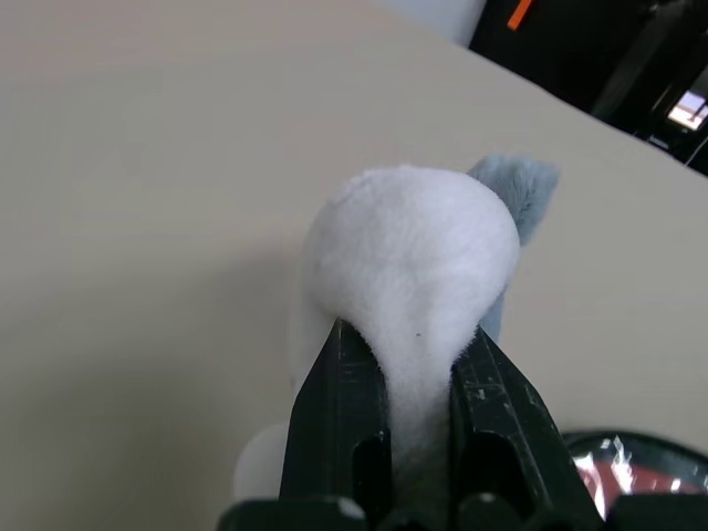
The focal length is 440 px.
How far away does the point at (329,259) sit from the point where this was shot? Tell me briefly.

From the viewpoint of this photo, the point at (329,259) is 0.086 m away.

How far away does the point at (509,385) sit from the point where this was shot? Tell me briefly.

From the viewpoint of this photo, the point at (509,385) is 0.066 m away.

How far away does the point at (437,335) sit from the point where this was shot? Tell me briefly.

From the viewpoint of this photo, the point at (437,335) is 0.070 m away.

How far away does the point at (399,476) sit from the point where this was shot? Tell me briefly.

From the viewpoint of this photo, the point at (399,476) is 0.066 m away.

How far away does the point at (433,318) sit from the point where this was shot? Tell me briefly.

From the viewpoint of this photo, the point at (433,318) is 0.071 m away.

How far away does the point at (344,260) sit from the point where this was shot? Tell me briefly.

From the viewpoint of this photo, the point at (344,260) is 0.083 m away.

